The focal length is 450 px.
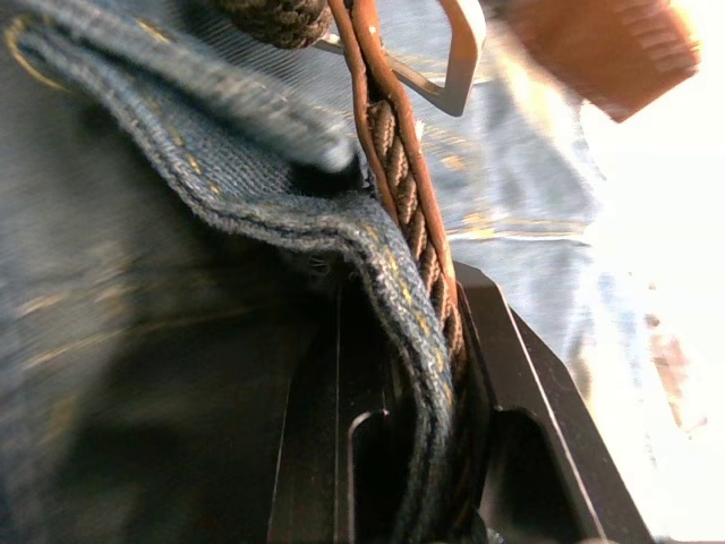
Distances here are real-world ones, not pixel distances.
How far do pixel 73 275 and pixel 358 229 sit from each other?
56mm

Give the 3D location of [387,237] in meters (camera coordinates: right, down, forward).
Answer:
(0.004, -0.004, 0.061)

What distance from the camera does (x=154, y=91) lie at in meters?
0.067

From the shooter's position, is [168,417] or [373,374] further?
[168,417]

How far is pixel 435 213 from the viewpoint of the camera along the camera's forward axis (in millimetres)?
67

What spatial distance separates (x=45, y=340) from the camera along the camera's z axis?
0.077m

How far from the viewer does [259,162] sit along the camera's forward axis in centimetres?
7.1

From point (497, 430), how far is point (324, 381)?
24 millimetres

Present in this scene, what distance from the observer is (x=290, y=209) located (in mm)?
65

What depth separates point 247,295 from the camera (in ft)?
0.298

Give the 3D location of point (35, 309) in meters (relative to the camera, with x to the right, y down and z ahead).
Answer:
(-0.057, 0.008, 0.077)

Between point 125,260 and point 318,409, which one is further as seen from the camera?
point 125,260

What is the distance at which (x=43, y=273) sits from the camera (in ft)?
0.257

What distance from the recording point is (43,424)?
0.075 m

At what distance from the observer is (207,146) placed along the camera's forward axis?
6.8 centimetres

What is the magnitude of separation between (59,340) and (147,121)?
0.142 ft

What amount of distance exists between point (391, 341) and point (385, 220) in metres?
0.017

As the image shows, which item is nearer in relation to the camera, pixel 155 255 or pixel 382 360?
pixel 382 360

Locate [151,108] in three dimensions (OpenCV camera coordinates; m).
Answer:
(-0.031, -0.023, 0.066)
